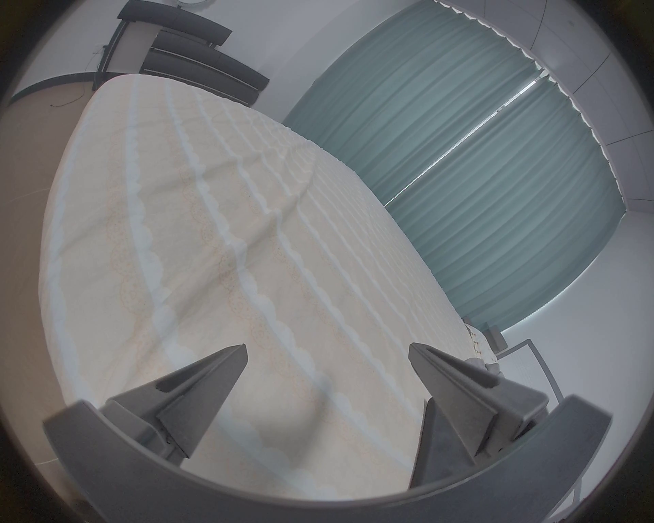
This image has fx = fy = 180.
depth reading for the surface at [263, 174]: 26.5 centimeters.
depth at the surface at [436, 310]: 61.4 centimeters.
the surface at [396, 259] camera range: 56.3 centimeters.
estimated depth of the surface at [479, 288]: 128.5 centimeters.
